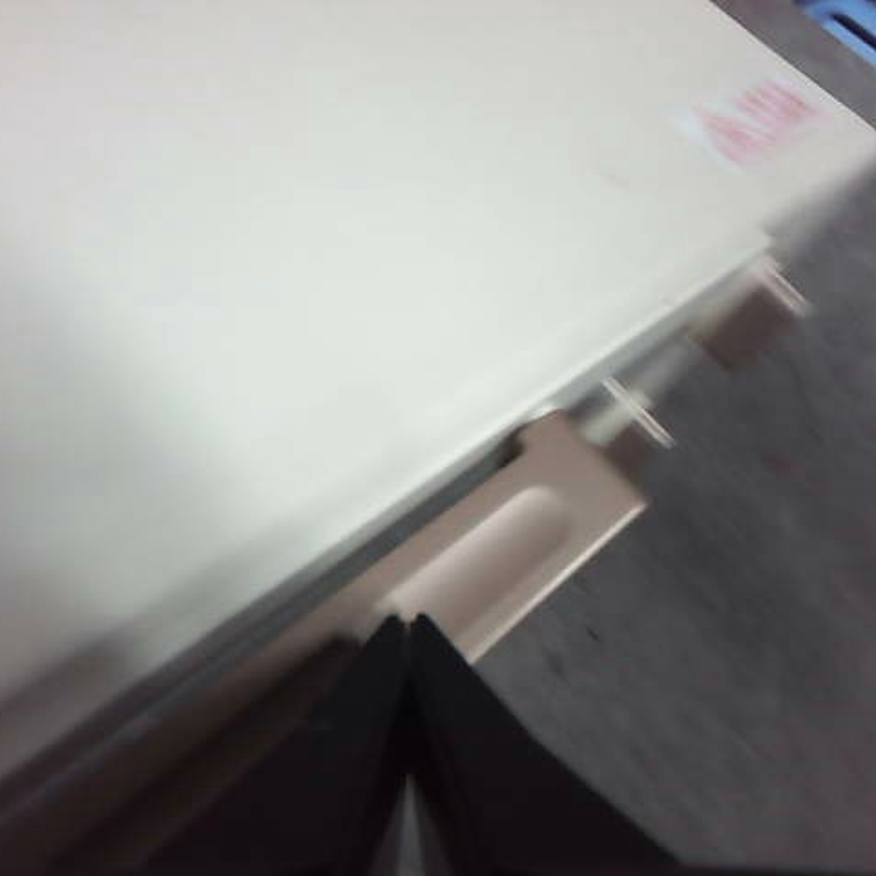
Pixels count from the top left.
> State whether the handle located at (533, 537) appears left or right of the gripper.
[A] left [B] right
B
